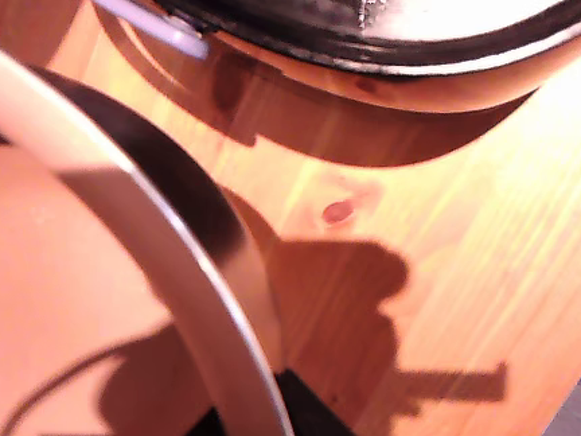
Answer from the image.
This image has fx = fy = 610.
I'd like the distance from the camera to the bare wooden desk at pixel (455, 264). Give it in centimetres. 33.8 centimetres.
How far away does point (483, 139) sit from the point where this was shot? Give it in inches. 13.0 inches.
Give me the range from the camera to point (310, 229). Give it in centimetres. 34.3 centimetres.
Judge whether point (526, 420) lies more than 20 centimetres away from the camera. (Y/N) Y.
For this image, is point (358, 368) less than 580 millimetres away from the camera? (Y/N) Y.
